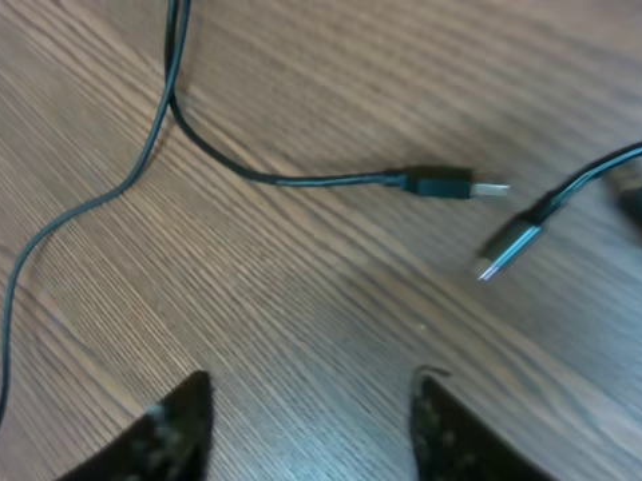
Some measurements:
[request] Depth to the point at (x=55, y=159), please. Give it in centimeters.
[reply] About 28.3 cm.
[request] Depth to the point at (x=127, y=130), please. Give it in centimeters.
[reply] About 26.0 cm.
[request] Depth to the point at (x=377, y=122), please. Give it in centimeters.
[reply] About 20.1 cm.
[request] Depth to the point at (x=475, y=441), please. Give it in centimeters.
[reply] About 6.5 cm.
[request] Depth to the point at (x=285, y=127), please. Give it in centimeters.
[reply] About 21.9 cm.
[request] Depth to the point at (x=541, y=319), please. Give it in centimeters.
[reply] About 17.1 cm.
